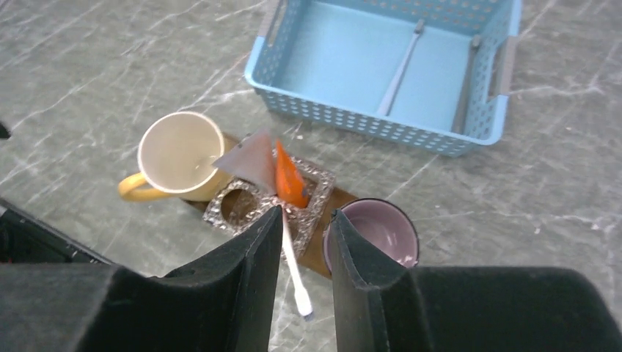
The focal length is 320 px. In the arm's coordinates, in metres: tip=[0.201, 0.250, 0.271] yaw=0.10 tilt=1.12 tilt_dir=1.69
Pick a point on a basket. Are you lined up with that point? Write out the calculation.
Basket: pixel (329, 51)
Where the gripper would land, going straight down: (322, 240)
Offset right in the picture ≈ 0.010 m
Offset up in the picture ≈ 0.270 m
Picture right, in the arm's axes = (cos(yaw), sin(yaw)) = (cos(0.10), sin(0.10)) = (0.995, 0.100)
Picture up, in the arm's axes = (-sin(yaw), cos(yaw)) = (-0.100, 0.995)
Move = offset right * picture right + offset up * picture up = 0.010 * (0.995, 0.100) + 0.270 * (-0.100, 0.995) = (-0.017, 0.270) m
New position = tip + move = (0.201, 0.250) + (-0.017, 0.270) = (0.184, 0.520) m
Distance to move = sqrt((-0.017)^2 + 0.270^2) = 0.271 m
Lined up (within 0.02 m)? 0.271 >= 0.02, so no
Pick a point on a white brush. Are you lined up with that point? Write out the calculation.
White brush: pixel (301, 295)
Where the gripper would land, going straight down: (322, 240)
Offset right in the picture ≈ -0.011 m
Offset up in the picture ≈ -0.046 m
Picture right, in the arm's axes = (cos(yaw), sin(yaw)) = (cos(0.10), sin(0.10)) = (0.995, 0.100)
Picture up, in the arm's axes = (-sin(yaw), cos(yaw)) = (-0.100, 0.995)
Move = offset right * picture right + offset up * picture up = -0.011 * (0.995, 0.100) + (-0.046) * (-0.100, 0.995) = (-0.006, -0.047) m
New position = tip + move = (0.201, 0.250) + (-0.006, -0.047) = (0.195, 0.203) m
Distance to move = sqrt((-0.006)^2 + (-0.047)^2) = 0.047 m
Lined up (within 0.02 m)? 0.047 >= 0.02, so no
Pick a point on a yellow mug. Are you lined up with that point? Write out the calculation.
Yellow mug: pixel (184, 143)
Where the gripper would land, going straight down: (322, 240)
Offset right in the picture ≈ -0.148 m
Offset up in the picture ≈ 0.099 m
Picture right, in the arm's axes = (cos(yaw), sin(yaw)) = (cos(0.10), sin(0.10)) = (0.995, 0.100)
Picture up, in the arm's axes = (-sin(yaw), cos(yaw)) = (-0.100, 0.995)
Move = offset right * picture right + offset up * picture up = -0.148 * (0.995, 0.100) + 0.099 * (-0.100, 0.995) = (-0.157, 0.084) m
New position = tip + move = (0.201, 0.250) + (-0.157, 0.084) = (0.044, 0.334) m
Distance to move = sqrt((-0.157)^2 + 0.084^2) = 0.178 m
Lined up (within 0.02 m)? 0.178 >= 0.02, so no
